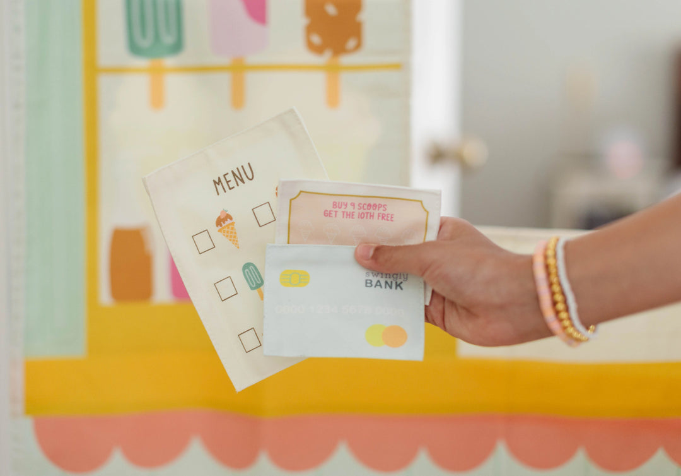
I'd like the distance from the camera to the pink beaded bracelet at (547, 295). In camera coordinates, the pink beaded bracelet at (547, 295) has a depth of 408 mm.
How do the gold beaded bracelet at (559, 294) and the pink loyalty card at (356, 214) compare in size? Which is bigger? Going by longest dimension, the larger of the gold beaded bracelet at (559, 294) and the pink loyalty card at (356, 214) is the pink loyalty card.
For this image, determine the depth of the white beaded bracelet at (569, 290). The camera sees the white beaded bracelet at (569, 290) at a depth of 403 mm.
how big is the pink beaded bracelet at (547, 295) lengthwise The span of the pink beaded bracelet at (547, 295) along its longest direction is 59 mm.
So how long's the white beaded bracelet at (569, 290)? From one end to the other, the white beaded bracelet at (569, 290) is roughly 57 mm.
